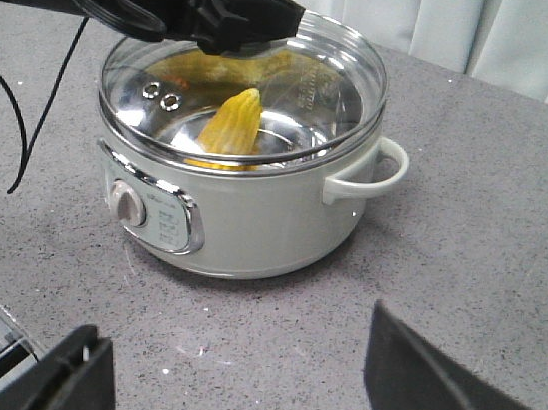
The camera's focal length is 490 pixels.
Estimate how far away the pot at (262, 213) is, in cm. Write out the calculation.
Physical size ≈ 21.5 cm
Edges: (105, 170), (379, 131)
Apparent size = √((379 - 105)² + (170 - 131)²) = 277 px
Distance = focal length · physical size / apparent size = 490 · 21.5 / 277 = 38.0 cm
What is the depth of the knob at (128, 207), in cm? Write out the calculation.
Physical size ≈ 3.4 cm
Edges: (111, 190), (143, 222)
Apparent size = √((143 - 111)² + (222 - 190)²) = 45 px
Distance = focal length · physical size / apparent size = 490 · 3.4 / 45 = 37.0 cm
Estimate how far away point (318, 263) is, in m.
0.45
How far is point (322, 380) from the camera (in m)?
0.37
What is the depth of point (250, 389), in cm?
36.8
